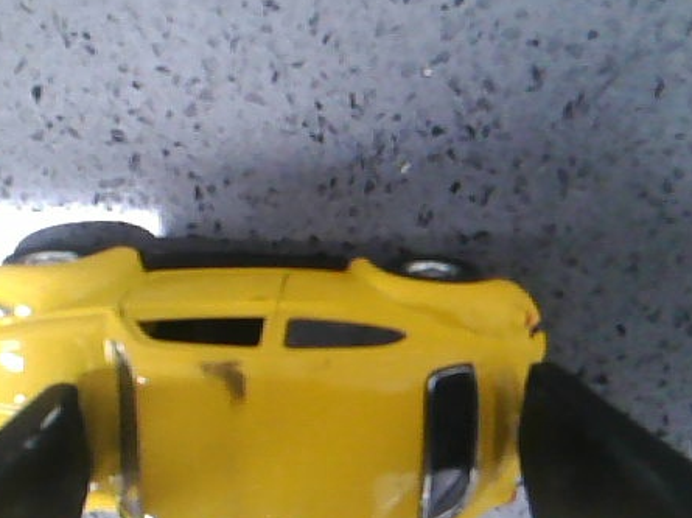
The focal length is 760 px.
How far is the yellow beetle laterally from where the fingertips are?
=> I'd say 0.4 cm to the left.
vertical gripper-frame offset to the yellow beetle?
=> 0.7 cm up relative to the gripper axis.
